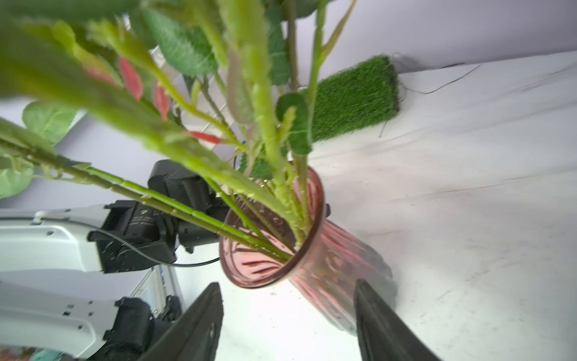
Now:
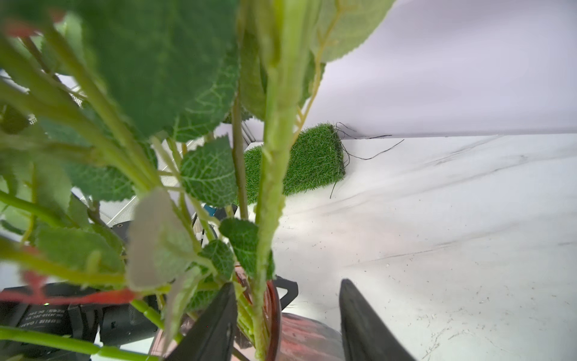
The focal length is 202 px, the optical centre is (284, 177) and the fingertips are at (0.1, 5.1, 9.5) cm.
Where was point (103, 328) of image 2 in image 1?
[180, 232]
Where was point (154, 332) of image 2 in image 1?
[216, 238]
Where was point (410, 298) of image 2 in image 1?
[461, 230]
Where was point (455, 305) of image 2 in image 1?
[516, 238]
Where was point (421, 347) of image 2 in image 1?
[467, 272]
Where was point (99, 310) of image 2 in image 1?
[175, 220]
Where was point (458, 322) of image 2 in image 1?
[516, 253]
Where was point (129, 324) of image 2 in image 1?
[197, 231]
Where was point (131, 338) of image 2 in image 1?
[200, 241]
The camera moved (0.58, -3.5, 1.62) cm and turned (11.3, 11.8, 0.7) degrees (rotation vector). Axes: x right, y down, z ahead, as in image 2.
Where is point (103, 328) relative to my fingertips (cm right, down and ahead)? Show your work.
Same point in image 1: (180, 232)
Lens distortion: small, but non-square pixels can throw off triangulation
Depth by eye ≈ 20.0 cm
Right of the camera ≈ -18.0 cm
Down from the camera ≈ 13.9 cm
From the fingertips = (right, down, depth) - fingertips = (-18.0, 13.9, 20.0) - (0.1, 5.1, 9.5) = (-18.1, 8.8, 10.5) cm
Between the fingers? no
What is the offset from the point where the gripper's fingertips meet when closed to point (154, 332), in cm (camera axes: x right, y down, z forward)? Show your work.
Same point in image 1: (216, 238)
Lens distortion: small, but non-square pixels can throw off triangulation
Depth by eye ≈ 21.7 cm
Right of the camera ≈ -14.0 cm
Down from the camera ≈ 15.5 cm
From the fingertips = (right, down, depth) - fingertips = (-14.0, 15.5, 21.7) - (0.1, 5.1, 9.5) = (-14.1, 10.4, 12.2) cm
Between the fingers? no
